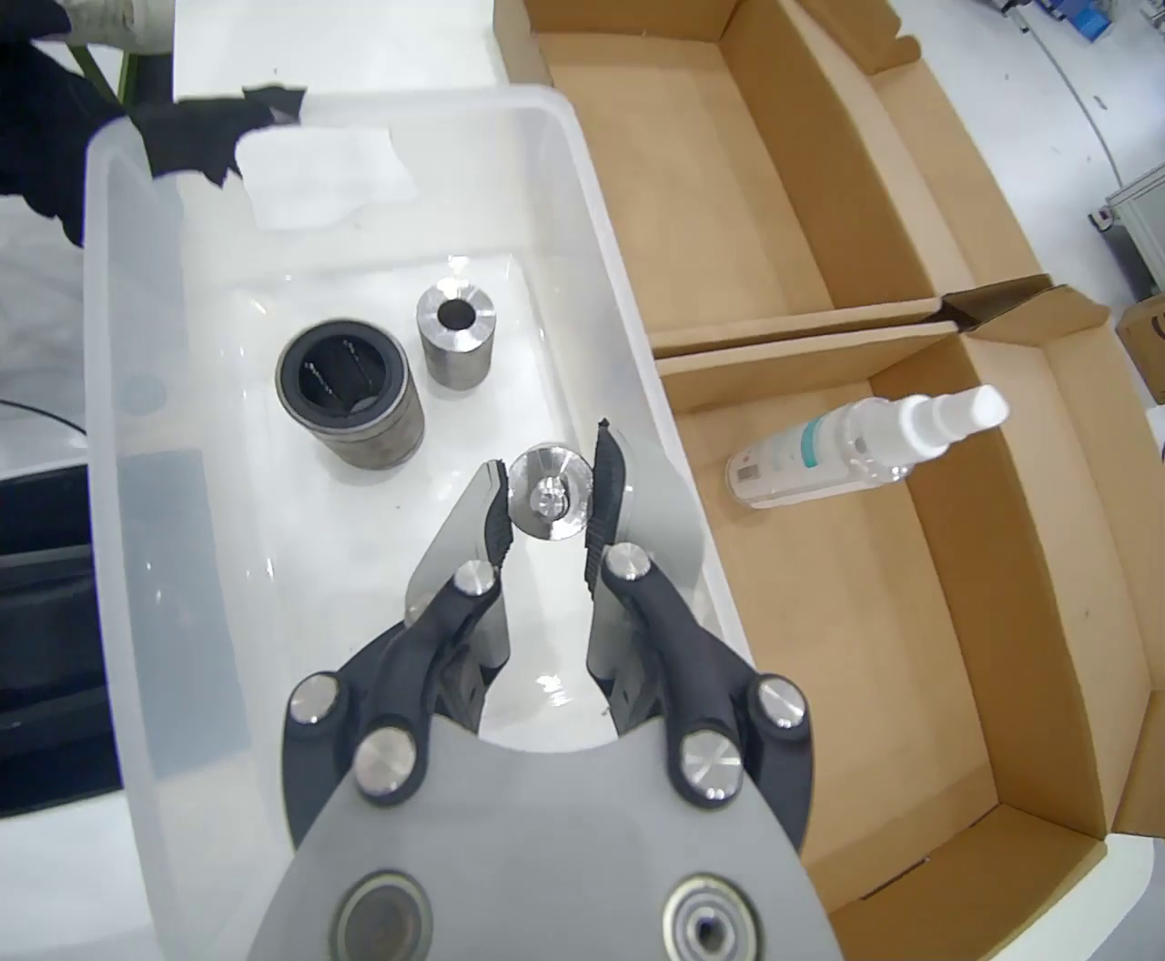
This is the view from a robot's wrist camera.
Seen from the camera, the spray bottle lies at a depth of 18.4 cm.
The estimated width of the spray bottle is 3.8 cm.
Tip to tip, the spray bottle measures about 13.7 cm.
